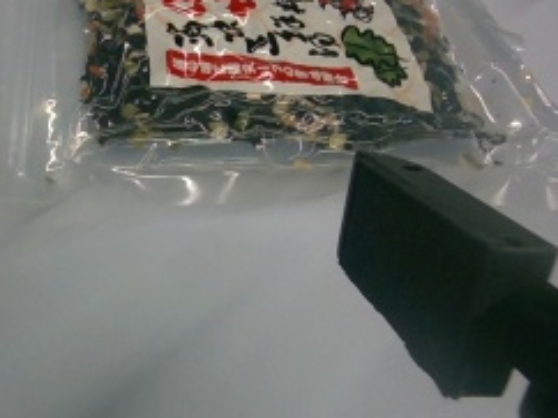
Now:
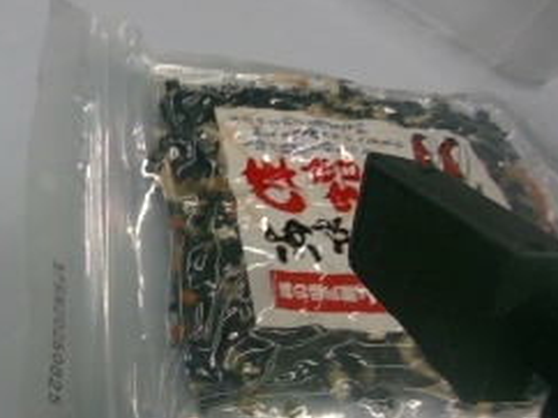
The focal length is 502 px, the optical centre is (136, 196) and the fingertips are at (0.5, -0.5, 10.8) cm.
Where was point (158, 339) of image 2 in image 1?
[69, 95]
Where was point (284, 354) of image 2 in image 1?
[172, 105]
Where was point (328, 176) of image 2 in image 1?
out of view
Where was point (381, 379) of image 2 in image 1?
[253, 126]
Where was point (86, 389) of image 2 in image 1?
[4, 119]
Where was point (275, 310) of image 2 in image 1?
[167, 77]
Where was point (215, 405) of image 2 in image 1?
[112, 138]
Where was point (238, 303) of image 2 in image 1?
[138, 74]
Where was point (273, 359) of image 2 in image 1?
[161, 107]
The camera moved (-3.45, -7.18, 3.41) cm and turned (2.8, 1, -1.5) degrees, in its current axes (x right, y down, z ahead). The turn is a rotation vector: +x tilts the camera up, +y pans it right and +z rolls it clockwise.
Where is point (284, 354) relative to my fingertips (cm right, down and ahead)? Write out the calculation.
In image 1: (172, 105)
Lens distortion: small
With the camera's turn undone = (172, 105) rotated by (-2.8, -1, 1.5) degrees = (165, 131)
Disparity in y = 131 - 354 = -223 px
Pixels from centre = 131 - 196 = -65 px
Depth = (focal length * move down - pixels from centre * move ahead) / disparity = (502 * (-7.18) - (-65) * 3.41) / (-223) = (-3604.36 - (-221.65)) / (-223) = -3382.71 / (-223) = 15.2 cm
Right of the camera = (x - centre x) * depth / focal length = (284 - 136) * 15.2 / 502 = 4.5 cm
Down from the camera = (y - centre y) * depth / focal length = (354 - 196) * 15.2 / 502 = 4.8 cm
From the fingertips = (right, down, depth) - fingertips = (4.5, 4.8, 15.2) - (0.5, -0.5, 10.8) = (4.0, 5.3, 4.4) cm
Between the fingers? no
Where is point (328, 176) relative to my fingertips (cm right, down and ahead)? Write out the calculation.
In image 1: out of view, so can't triangulate
Depth ≈ 19.7 cm
Right of the camera = (x - centre x) * depth / focal length = (328 - 136) * 19.7 / 502 = 7.5 cm
Down from the camera = (y - centre y) * depth / focal length = (176 - 196) * 19.7 / 502 = -0.8 cm
From the fingertips = (right, down, depth) - fingertips = (7.5, -0.8, 19.7) - (0.5, -0.5, 10.8) = (7.0, -0.3, 8.9) cm
Between the fingers? no
